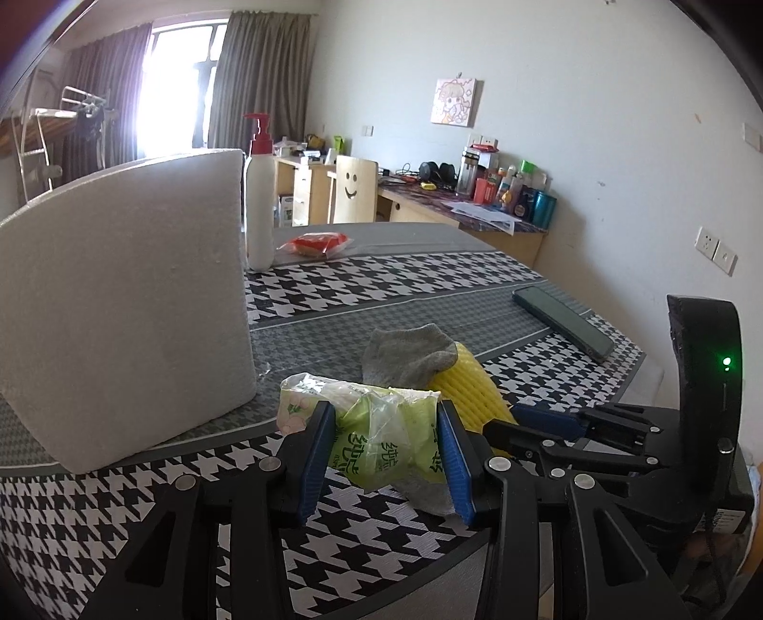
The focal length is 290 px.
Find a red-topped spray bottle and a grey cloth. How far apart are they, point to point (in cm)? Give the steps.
Red-topped spray bottle: pixel (261, 162), depth ≈ 27.4 cm
Grey cloth: pixel (401, 358), depth ≈ 21.0 cm
Offset across the image ≈ 26.2 cm
Depth offset = 27.4 - 21.0 = 6.4 cm
Total distance = √(offset across the image² + depth offset²) = √(26.2² + 6.4²) = 27.0 cm
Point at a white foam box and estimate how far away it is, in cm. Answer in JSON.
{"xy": [136, 328], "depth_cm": 10.3}
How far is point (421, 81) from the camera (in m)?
1.32
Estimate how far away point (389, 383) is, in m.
0.20
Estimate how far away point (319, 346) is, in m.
0.25
